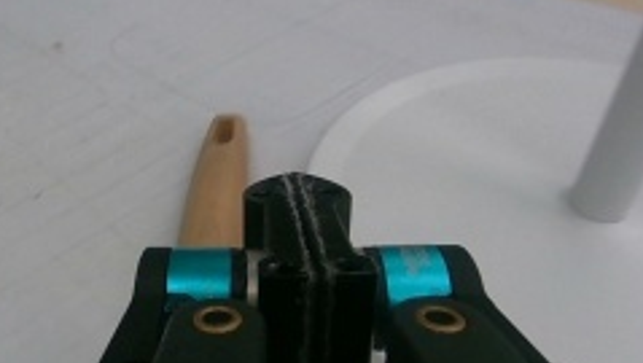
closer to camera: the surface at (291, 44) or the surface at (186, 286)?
the surface at (186, 286)
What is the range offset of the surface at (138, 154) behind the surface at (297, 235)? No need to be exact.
7 inches
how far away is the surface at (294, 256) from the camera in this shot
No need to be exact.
3 inches
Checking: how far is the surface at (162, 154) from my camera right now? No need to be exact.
10 inches
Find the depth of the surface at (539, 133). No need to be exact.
10 inches
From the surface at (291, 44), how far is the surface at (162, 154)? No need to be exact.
4 inches
